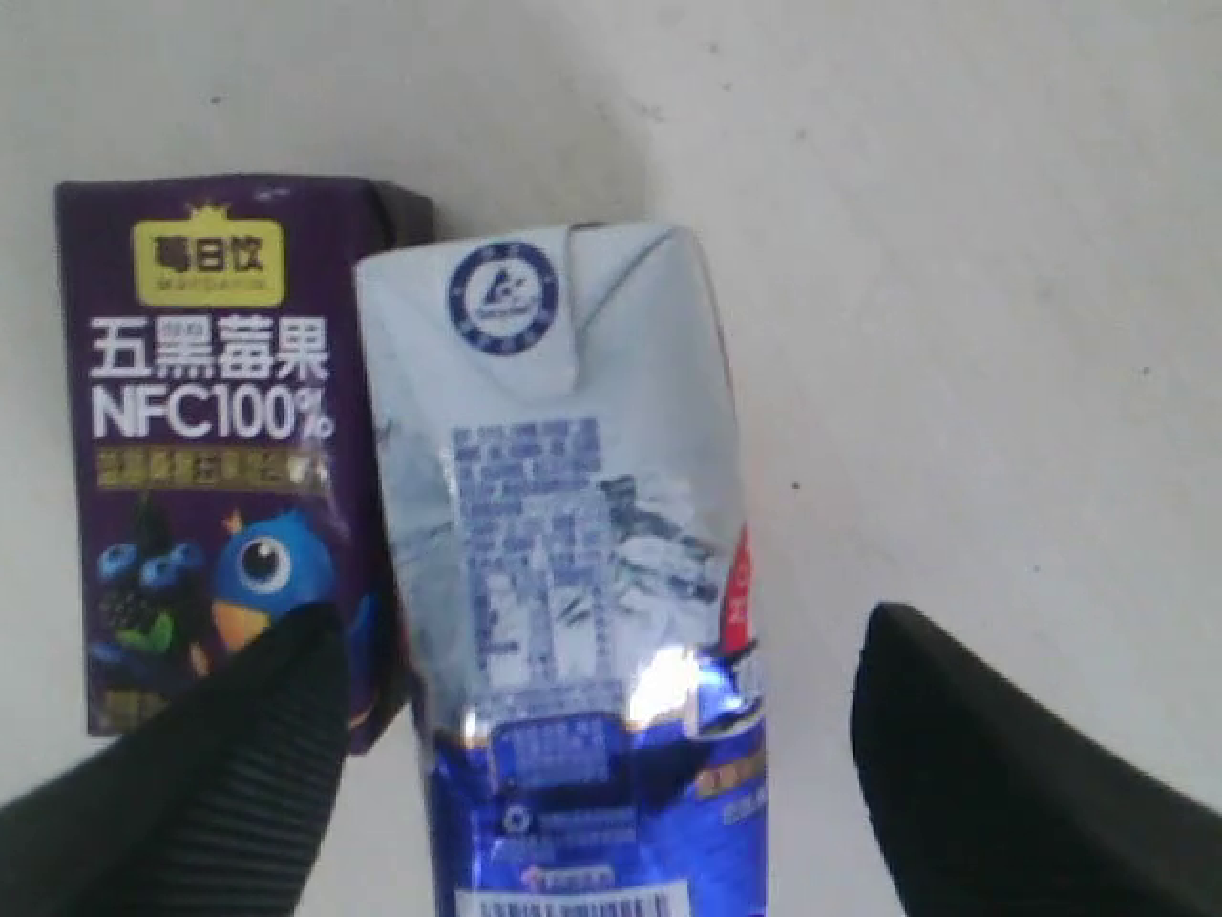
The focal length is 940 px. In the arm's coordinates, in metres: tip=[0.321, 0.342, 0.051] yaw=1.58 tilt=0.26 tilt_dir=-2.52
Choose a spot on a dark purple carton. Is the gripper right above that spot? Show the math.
Dark purple carton: at (201, 440)
Where the gripper would land: (605, 658)
Offset right in the image ≈ -0.064 m
Offset up in the image ≈ 0.024 m
Image right, in the arm's axes = (cos(yaw), sin(yaw)) = (cos(1.58), sin(1.58)) = (-0.009, 1.000)
Image up, in the arm's axes = (-sin(yaw), cos(yaw)) = (-1.000, -0.009)
Move = offset right * image right + offset up * image up = -0.064 * (-0.009, 1.000) + 0.024 * (-1.000, -0.009) = (-0.023, -0.064) m
New position = tip + move = (0.321, 0.342) + (-0.023, -0.064) = (0.298, 0.278) m
Length of the move = sqrt((-0.023)^2 + (-0.064)^2) = 0.068 m
Lined up (within 0.02 m)? 0.068 >= 0.02, so no
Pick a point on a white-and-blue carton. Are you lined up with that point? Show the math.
White-and-blue carton: at (564, 575)
Where the gripper would land: (605, 658)
Offset right in the image ≈ -0.006 m
Offset up in the image ≈ 0.010 m
Image right, in the arm's axes = (cos(yaw), sin(yaw)) = (cos(1.58), sin(1.58)) = (-0.009, 1.000)
Image up, in the arm's axes = (-sin(yaw), cos(yaw)) = (-1.000, -0.009)
Move = offset right * image right + offset up * image up = -0.006 * (-0.009, 1.000) + 0.010 * (-1.000, -0.009) = (-0.010, -0.006) m
New position = tip + move = (0.321, 0.342) + (-0.010, -0.006) = (0.311, 0.336) m
Length of the move = sqrt((-0.010)^2 + (-0.006)^2) = 0.012 m
Lined up (within 0.02 m)? 0.012 < 0.02, so yes
